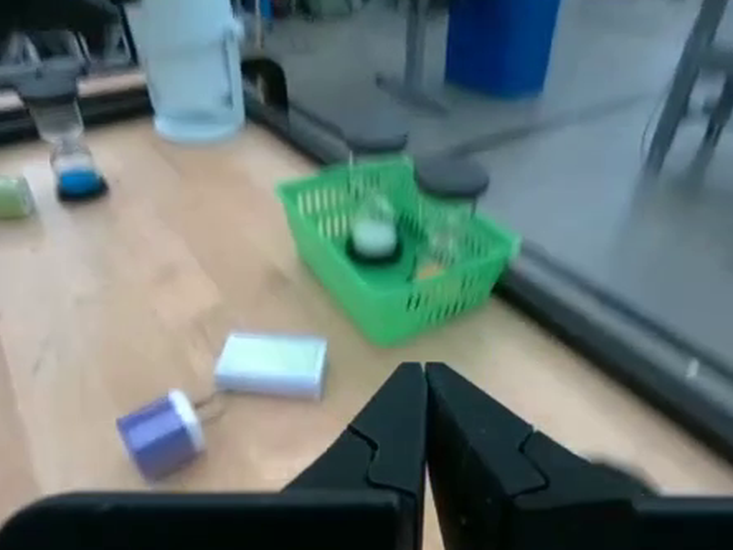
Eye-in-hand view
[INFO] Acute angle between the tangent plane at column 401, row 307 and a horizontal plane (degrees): 80 degrees
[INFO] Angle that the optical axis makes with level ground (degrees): 38 degrees
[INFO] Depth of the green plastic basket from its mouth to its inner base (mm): 56 millimetres
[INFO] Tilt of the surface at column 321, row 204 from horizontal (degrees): 78 degrees
